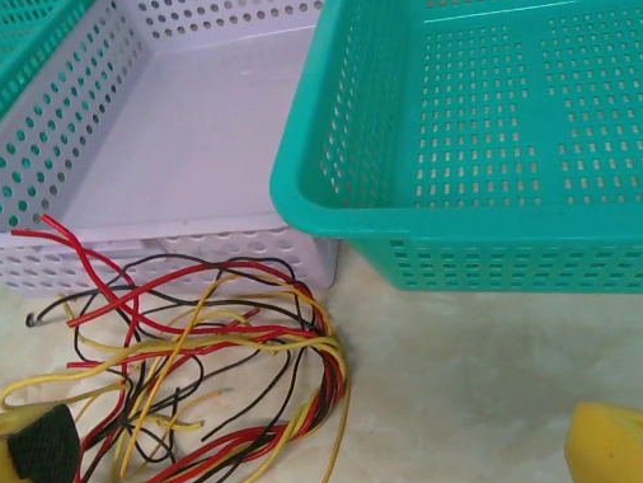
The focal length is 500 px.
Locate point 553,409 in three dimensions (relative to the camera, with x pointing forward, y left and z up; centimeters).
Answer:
(23.1, -10.7, -7.8)

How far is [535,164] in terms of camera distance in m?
0.320

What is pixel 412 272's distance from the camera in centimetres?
25.2

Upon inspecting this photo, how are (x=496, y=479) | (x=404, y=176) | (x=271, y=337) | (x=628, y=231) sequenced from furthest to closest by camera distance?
(x=404, y=176)
(x=271, y=337)
(x=496, y=479)
(x=628, y=231)

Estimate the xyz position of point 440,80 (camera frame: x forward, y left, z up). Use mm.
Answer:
(392, -93, 126)

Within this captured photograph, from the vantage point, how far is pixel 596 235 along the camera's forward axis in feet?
0.539

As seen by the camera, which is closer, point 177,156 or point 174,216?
point 174,216

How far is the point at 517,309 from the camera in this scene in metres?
0.266

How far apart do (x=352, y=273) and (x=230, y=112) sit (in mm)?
213

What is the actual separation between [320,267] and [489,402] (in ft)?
0.361

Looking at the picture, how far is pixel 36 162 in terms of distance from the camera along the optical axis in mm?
382

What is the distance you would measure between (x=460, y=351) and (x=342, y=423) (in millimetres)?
71

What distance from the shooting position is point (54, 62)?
404mm

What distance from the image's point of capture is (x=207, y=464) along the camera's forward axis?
23.0 cm

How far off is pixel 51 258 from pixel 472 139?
0.934ft

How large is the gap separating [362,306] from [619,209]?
0.153 meters

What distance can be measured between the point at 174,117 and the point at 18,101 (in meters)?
0.126

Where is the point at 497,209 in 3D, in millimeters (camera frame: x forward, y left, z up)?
(178, -63, 12)

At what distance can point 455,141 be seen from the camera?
1.142ft

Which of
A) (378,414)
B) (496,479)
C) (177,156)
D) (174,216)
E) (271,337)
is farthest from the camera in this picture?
(177,156)

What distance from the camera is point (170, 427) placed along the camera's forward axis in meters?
0.268

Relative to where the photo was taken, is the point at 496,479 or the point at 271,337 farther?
the point at 271,337
